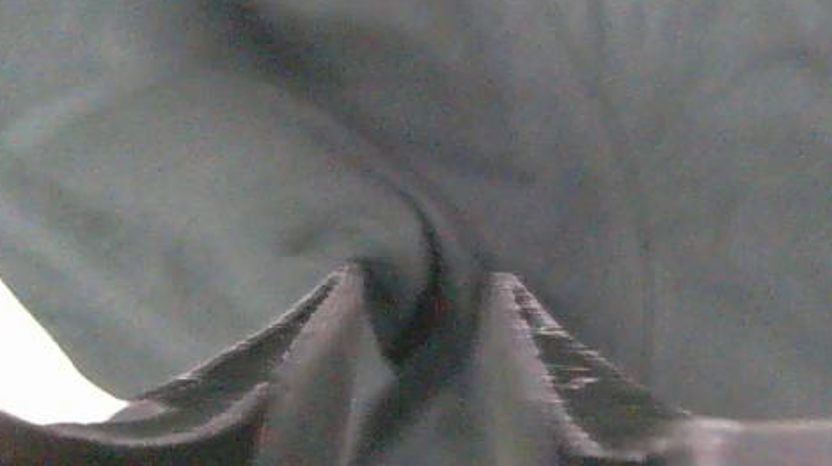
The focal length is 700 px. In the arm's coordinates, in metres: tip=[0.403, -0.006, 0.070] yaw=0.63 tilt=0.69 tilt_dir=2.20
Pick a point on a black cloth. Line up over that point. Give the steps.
Black cloth: pixel (236, 36)
Going straight down, the gripper lands at: (432, 247)
Offset right in the image ~ -0.051 m
Offset up in the image ~ 0.054 m
Image right, in the arm's axes = (cos(yaw), sin(yaw)) = (cos(0.63), sin(0.63)) = (0.808, 0.589)
Image up, in the arm's axes = (-sin(yaw), cos(yaw)) = (-0.589, 0.808)
Move = offset right * image right + offset up * image up = -0.051 * (0.808, 0.589) + 0.054 * (-0.589, 0.808) = (-0.073, 0.014) m
Target = tip + move = (0.403, -0.006) + (-0.073, 0.014) = (0.330, 0.008) m
Length of the move = sqrt((-0.073)**2 + 0.014**2) = 0.074 m
Lined up before moving (within 0.02 m)? 0.074 >= 0.02, so no
